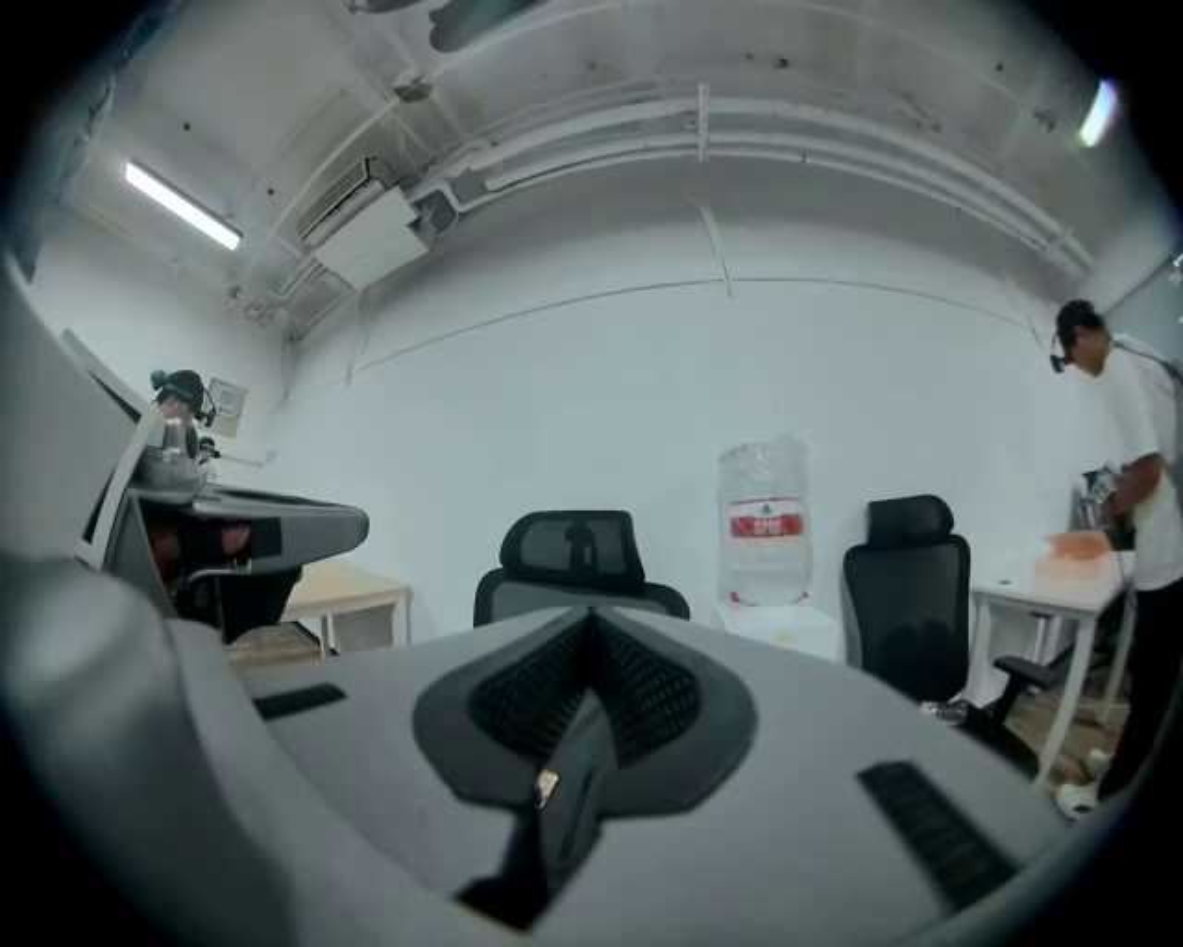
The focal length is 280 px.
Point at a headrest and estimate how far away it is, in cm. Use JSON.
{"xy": [564, 548], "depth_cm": 61.4}
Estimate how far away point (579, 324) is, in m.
1.132
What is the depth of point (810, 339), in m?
0.848
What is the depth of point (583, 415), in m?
1.047
